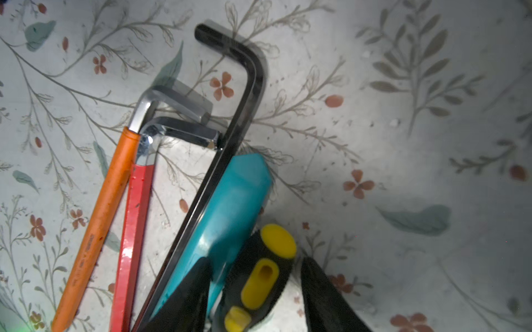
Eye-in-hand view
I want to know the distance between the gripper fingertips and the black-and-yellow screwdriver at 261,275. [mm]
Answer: 16 millimeters.
